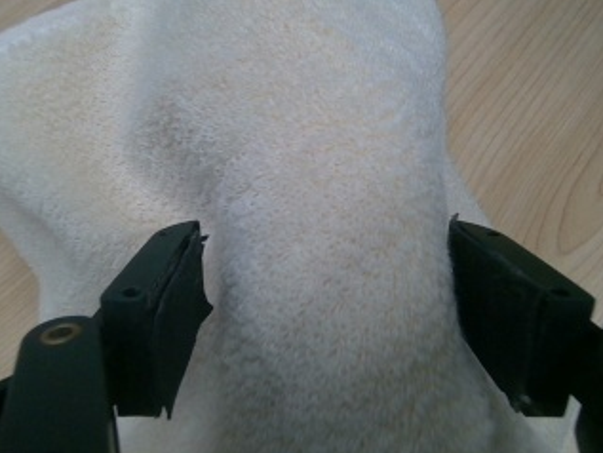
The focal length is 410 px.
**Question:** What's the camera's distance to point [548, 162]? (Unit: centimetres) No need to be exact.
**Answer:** I'd say 21 cm.

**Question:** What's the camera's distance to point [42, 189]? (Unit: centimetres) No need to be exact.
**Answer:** I'd say 14 cm.

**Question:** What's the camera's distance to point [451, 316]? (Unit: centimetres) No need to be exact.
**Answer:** I'd say 9 cm.

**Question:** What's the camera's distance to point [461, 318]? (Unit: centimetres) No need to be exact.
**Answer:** I'd say 9 cm.

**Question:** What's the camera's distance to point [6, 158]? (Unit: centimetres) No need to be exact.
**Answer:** I'd say 14 cm.

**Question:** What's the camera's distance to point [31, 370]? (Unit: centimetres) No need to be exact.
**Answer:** I'd say 6 cm.

